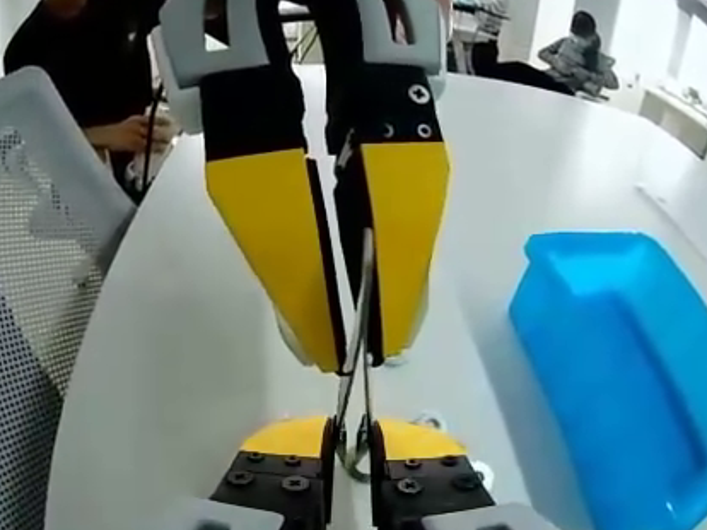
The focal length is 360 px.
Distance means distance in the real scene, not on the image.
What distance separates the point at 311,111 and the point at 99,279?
0.32 meters

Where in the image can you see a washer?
(426, 421)

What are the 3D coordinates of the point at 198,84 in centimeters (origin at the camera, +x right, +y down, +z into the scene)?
(-3.4, -3.9, 6.7)

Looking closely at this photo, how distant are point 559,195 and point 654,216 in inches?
6.11

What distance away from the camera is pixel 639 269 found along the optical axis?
197 millimetres

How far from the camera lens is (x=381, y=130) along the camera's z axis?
75 mm

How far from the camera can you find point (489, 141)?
40.4 centimetres

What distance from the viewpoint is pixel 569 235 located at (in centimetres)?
17.9

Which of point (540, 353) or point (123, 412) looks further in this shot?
point (540, 353)

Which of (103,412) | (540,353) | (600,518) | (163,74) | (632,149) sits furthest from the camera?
(632,149)

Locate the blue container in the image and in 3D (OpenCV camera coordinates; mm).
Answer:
(642, 376), at (182, 72, 166)

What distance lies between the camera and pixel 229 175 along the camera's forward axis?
2.60 inches

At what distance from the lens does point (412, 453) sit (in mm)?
87

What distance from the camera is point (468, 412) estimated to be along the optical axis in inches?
6.23

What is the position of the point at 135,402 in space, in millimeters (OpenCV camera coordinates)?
(-107, 68, 146)

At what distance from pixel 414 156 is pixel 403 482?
0.242 feet

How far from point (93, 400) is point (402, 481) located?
0.16 metres

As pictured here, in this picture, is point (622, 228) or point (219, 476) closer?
point (219, 476)

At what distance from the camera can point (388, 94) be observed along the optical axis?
76mm
